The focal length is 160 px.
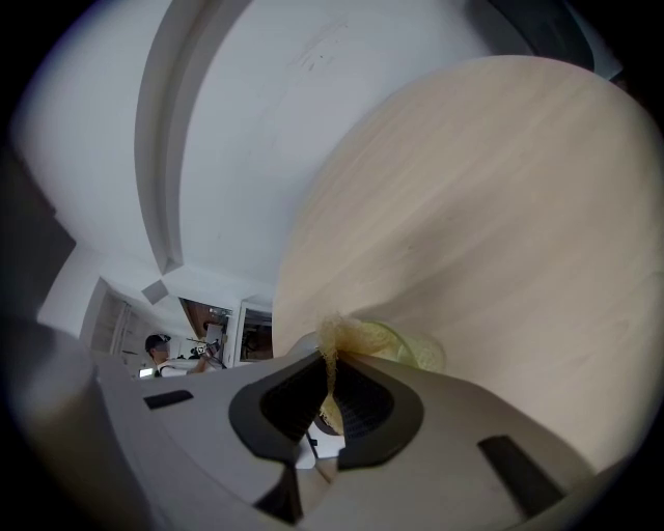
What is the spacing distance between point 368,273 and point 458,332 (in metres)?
0.143

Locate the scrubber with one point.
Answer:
(335,339)

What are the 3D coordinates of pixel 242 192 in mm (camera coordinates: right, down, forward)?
(-416, -342, 623)

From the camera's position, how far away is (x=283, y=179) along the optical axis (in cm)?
60.7

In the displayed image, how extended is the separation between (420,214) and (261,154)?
620 millimetres

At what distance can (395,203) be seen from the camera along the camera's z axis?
0.780 feet

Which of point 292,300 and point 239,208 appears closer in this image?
point 292,300

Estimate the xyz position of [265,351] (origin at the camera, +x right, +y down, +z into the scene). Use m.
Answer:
(-1.079, 1.346, 2.211)

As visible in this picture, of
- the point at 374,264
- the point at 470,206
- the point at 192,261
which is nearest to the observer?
the point at 470,206

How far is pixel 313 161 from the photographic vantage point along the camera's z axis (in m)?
0.556

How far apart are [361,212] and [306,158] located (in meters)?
0.433

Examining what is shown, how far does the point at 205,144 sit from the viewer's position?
41.3cm

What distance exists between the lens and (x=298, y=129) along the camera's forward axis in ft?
1.470

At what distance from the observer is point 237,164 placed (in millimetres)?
515

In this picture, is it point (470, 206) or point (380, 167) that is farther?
point (380, 167)

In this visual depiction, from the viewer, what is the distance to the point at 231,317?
4.355 ft

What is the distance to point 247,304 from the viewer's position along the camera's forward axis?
119.0 centimetres

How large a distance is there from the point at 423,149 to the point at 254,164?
0.608 m
